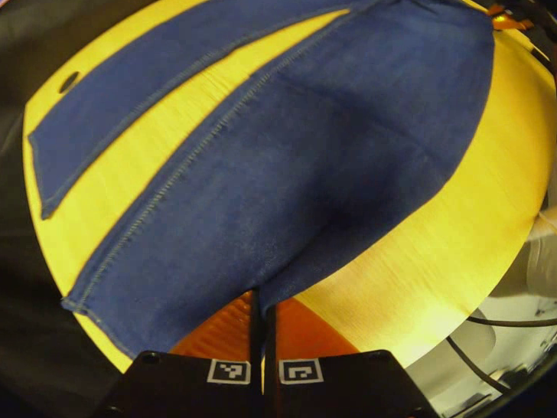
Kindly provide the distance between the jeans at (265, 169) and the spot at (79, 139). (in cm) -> 22 centimeters
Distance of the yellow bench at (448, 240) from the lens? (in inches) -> 6 inches from the camera.
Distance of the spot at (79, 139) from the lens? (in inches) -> 8 inches or so.
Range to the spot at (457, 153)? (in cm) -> Roughly 17 centimeters.
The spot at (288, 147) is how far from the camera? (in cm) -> Somewhere near 18 centimeters.
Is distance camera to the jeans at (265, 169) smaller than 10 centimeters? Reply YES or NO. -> NO
